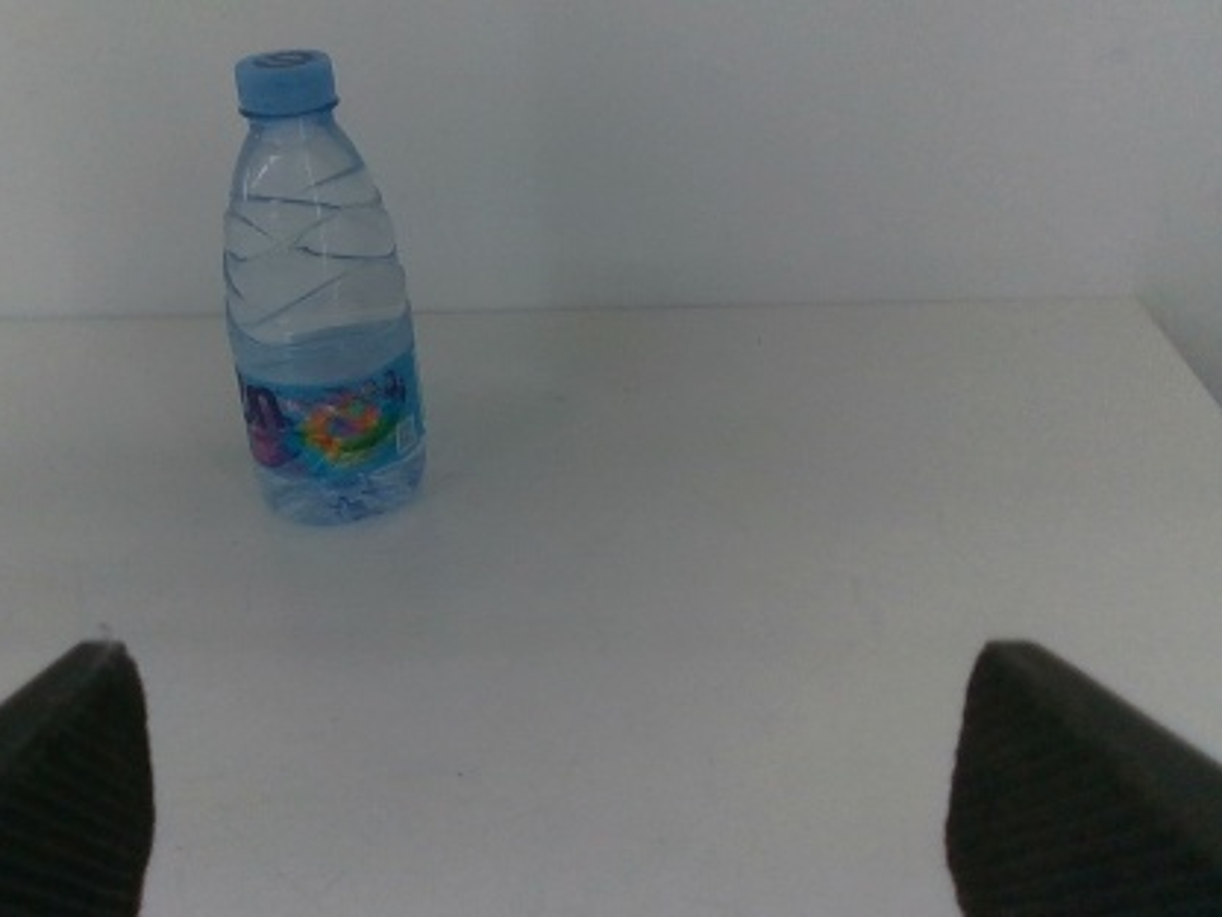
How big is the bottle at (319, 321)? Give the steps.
Actual size ≈ 16.4 cm
Endpoints: (273, 55), (353, 518)
Size in pixels = sqrt((353 - 273)^2 + (518 - 55)^2) = 470 px
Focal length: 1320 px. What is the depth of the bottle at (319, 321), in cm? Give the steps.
Distance = focal length * actual size / size in pixels = 1320 * 16.4 / 470 = 46.1 cm
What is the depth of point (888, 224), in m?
0.621
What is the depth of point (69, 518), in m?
0.505
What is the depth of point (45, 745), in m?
0.095
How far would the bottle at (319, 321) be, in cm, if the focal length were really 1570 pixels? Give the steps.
Distance = focal length * actual size / size in pixels = 1570 * 16.4 / 470 = 54.8 cm
